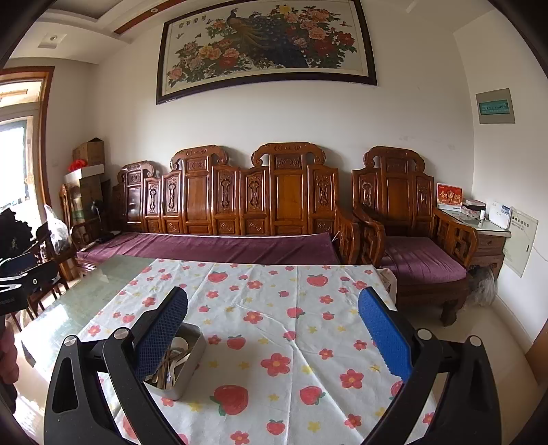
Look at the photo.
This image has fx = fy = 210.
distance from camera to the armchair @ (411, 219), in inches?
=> approx. 51.9 inches
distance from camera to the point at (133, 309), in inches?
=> approx. 22.8 inches
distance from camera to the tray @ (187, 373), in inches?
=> approx. 14.2 inches
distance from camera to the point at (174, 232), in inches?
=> approx. 63.3 inches
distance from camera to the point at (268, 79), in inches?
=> approx. 49.5 inches
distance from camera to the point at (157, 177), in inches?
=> approx. 63.1 inches
